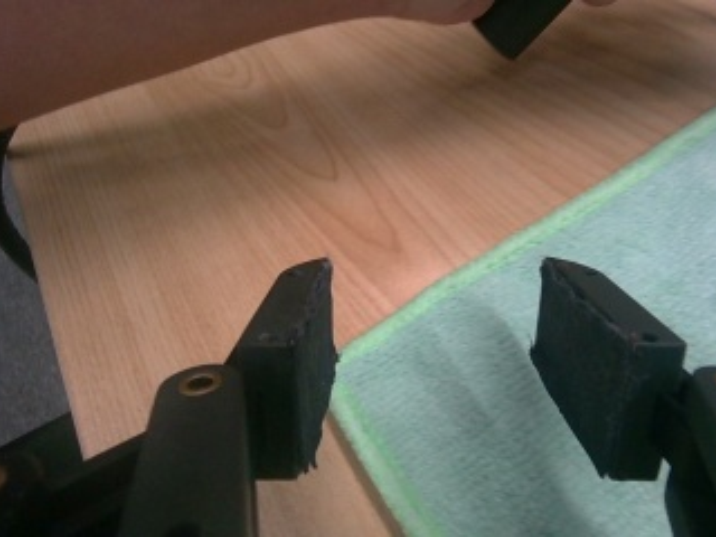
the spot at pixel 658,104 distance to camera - 17 centimeters
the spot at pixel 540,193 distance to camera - 15 centimeters
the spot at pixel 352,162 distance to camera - 18 centimeters
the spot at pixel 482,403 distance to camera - 12 centimeters
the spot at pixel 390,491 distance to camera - 11 centimeters
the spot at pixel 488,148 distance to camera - 17 centimeters
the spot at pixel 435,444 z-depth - 11 centimeters
